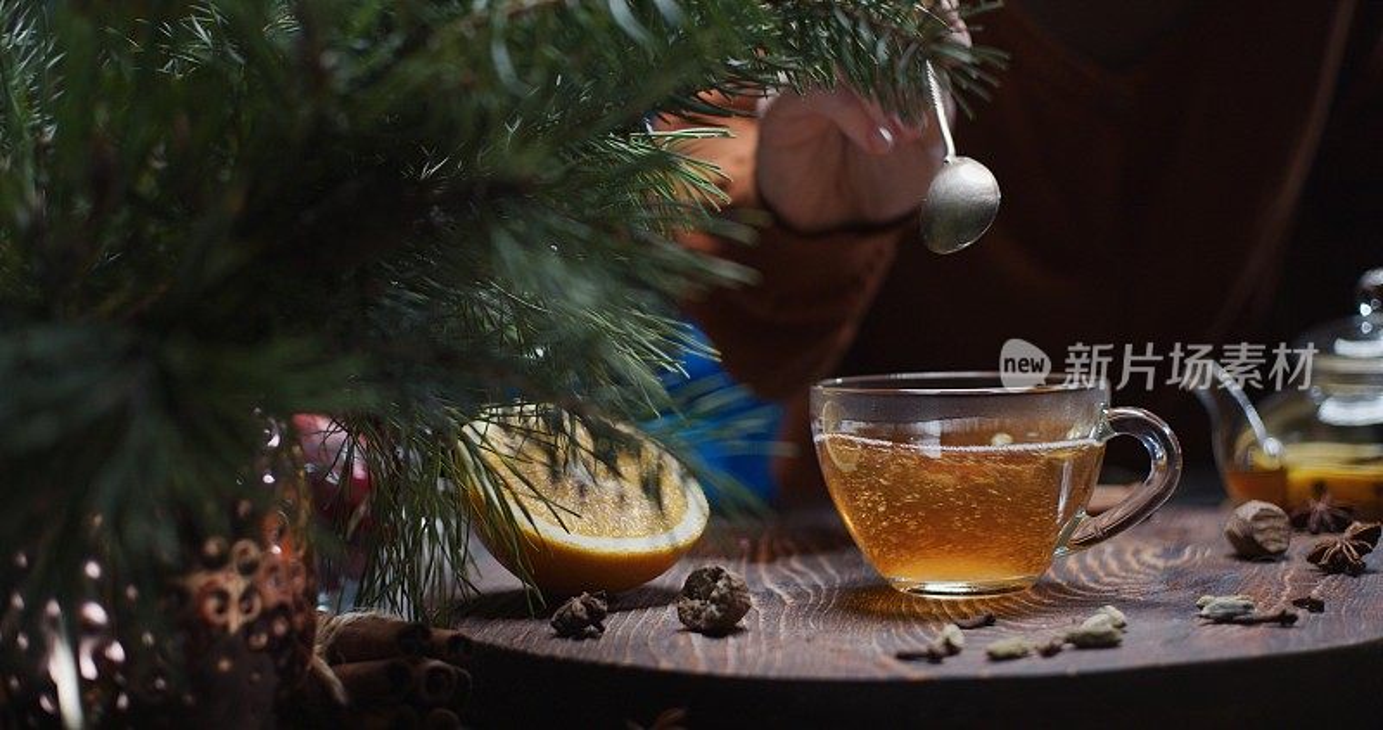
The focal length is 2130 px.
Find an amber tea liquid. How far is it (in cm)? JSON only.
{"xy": [960, 507], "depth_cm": 71.1}
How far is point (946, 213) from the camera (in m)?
0.73
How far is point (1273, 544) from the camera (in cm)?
78.8
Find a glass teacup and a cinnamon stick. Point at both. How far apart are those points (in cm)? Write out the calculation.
Glass teacup: pixel (977, 473), depth ~ 70.9 cm
Cinnamon stick: pixel (376, 639), depth ~ 63.3 cm
Gap across the image ~ 19.4 cm
Depth gap = 70.9 - 63.3 = 7.6 cm
Total distance = sqrt(gap across the image**2 + depth gap**2) = sqrt(19.4**2 + 7.6**2) = 20.8 cm
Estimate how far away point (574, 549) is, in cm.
70.7
